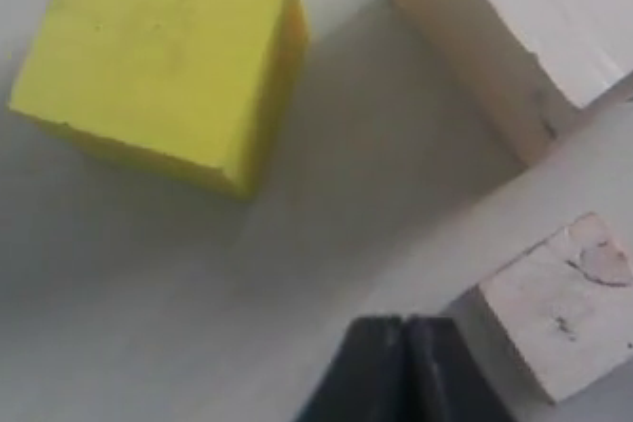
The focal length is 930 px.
[request] Because of the yellow cube seen at (168, 52), which side of the frame is the risky lane, right or left?
(A) left
(B) right
[reply] A
[request] Would the test x < width / 2 evaluate to true for the yellow cube seen at (168, 52)?
(A) yes
(B) no
[reply] A
